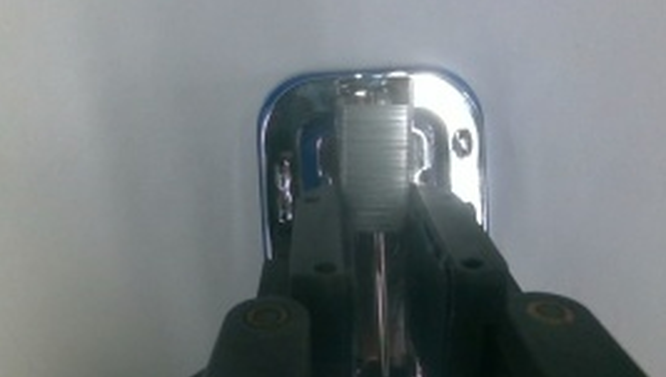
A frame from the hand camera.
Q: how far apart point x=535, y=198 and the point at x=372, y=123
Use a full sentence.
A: In the real scene, point x=535, y=198 and the point at x=372, y=123 are separated by 70mm, point to point.
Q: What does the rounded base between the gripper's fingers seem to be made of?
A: It seems to be made of shiny, polished metal.
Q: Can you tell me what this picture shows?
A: A dark two-fingered gripper reaches over a shiny silver object with a ridged, pale strip down its middle, which looks like a stapler loaded with staples, against a plain pale background.
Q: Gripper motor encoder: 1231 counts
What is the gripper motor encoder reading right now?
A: The gripper motor encoder reads 1231 counts.
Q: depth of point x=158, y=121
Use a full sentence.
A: The depth at point x=158, y=121 is 147mm.
